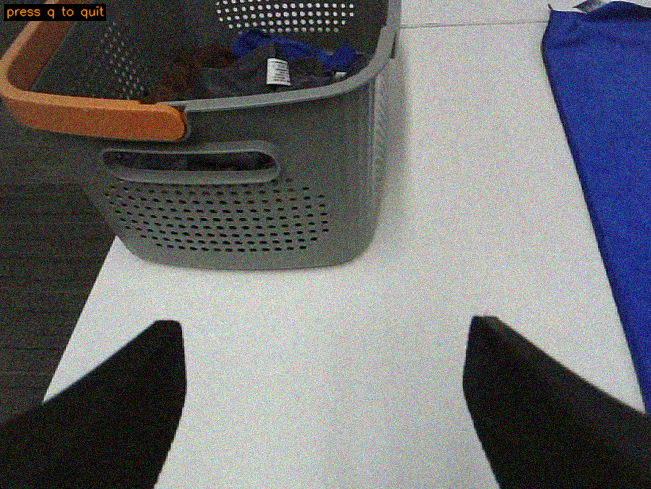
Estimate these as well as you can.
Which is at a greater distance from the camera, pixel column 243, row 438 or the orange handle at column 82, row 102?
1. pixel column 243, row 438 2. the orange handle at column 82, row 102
1.
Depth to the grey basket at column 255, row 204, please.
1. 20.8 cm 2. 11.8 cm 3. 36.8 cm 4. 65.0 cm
3.
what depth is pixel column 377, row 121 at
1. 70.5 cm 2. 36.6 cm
2.
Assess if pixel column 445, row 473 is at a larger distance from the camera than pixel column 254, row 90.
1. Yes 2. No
2.
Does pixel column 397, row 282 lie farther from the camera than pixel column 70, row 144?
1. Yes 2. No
1.
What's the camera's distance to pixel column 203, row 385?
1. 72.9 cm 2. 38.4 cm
2.
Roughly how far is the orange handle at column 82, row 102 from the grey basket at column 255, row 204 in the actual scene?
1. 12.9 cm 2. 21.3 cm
1.
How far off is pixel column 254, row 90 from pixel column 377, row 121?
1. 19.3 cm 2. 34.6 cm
1.
